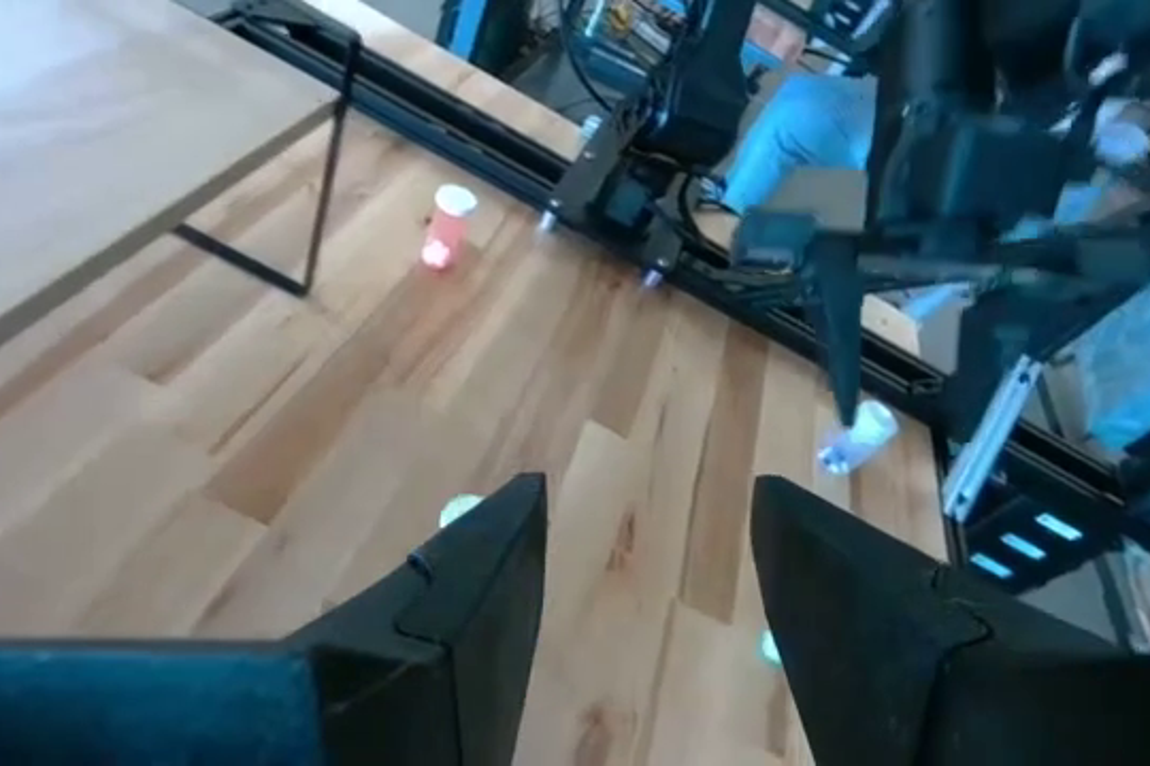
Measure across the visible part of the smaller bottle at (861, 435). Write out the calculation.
Actual span ≈ 7.2 cm
Edge pixels: (825, 471), (887, 410)
Apparent span = sqrt((887 - 825)^2 + (471 - 410)^2) = 87 px
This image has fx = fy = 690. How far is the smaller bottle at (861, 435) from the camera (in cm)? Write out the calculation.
Distance from the camera = focal length * actual span / apparent span = 690 * 7.2 / 87 = 57.1 cm
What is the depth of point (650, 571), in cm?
43.1
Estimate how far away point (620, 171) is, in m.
0.595
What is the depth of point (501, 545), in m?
0.078
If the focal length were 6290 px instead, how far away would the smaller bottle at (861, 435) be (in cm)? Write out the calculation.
Distance from the camera = focal length * actual span / apparent span = 6290 * 7.2 / 87 = 520.6 cm
